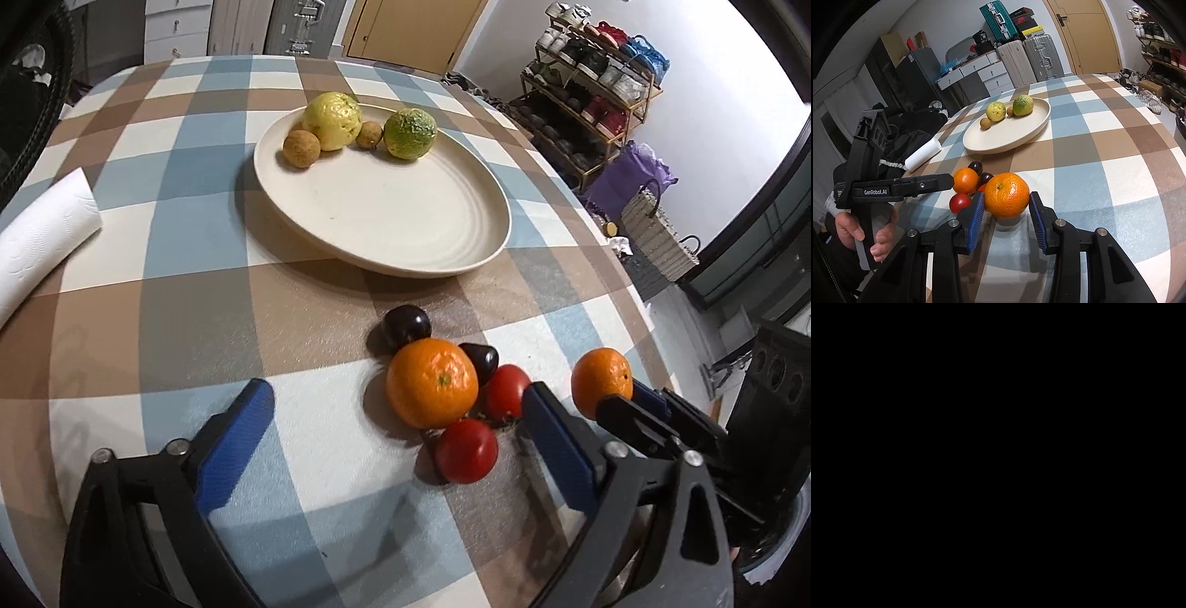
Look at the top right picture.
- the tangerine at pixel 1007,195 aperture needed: 3.7 centimetres
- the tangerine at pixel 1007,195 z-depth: 10.8 centimetres
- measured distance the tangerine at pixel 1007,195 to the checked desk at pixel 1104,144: 15.8 centimetres
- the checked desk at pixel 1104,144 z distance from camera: 16.7 centimetres
